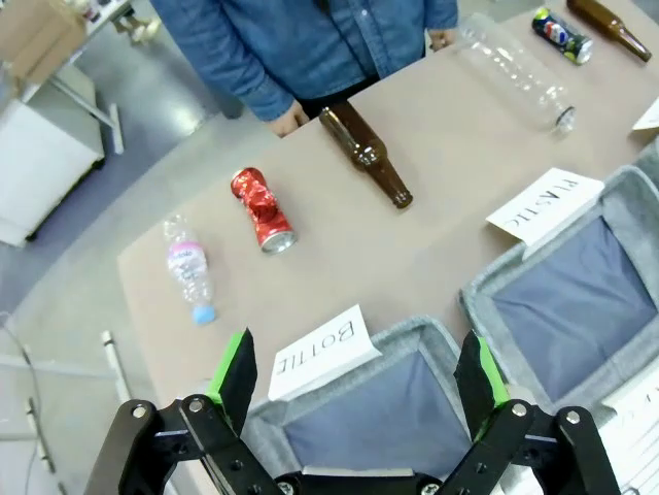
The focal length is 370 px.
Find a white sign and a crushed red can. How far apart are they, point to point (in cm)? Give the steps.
White sign: at (340, 345), depth ≈ 40.4 cm
Crushed red can: at (275, 236), depth ≈ 49.3 cm
Gap across the image ≈ 15.0 cm
Depth gap = 49.3 − 40.4 = 8.9 cm
Distance = √(gap across the image² + depth gap²) = √(15.0² + 8.9²) = 17.4 cm
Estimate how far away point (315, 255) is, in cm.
51.5
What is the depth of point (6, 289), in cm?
205.3
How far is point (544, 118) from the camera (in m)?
0.48
